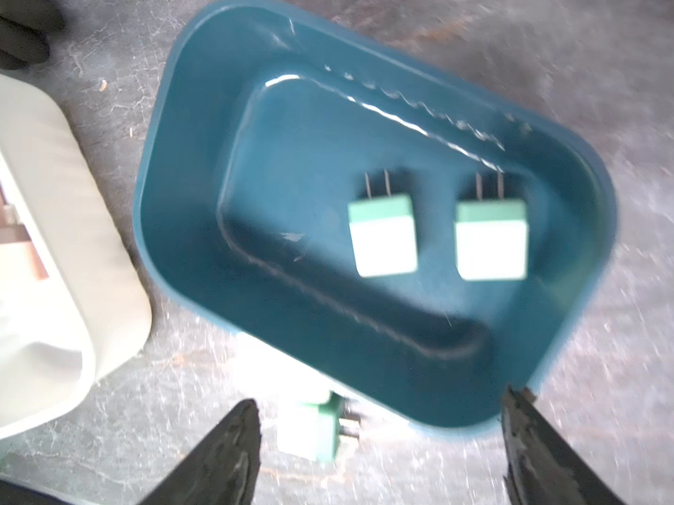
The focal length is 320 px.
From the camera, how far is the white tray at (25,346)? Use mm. Estimated at 292 millimetres.
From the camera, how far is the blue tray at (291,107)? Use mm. Estimated at 230 millimetres.
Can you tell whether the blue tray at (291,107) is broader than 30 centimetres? No
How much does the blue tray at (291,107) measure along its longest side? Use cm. 25.1 centimetres, roughly.
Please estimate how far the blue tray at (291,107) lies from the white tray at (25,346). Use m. Estimated: 0.325 metres.
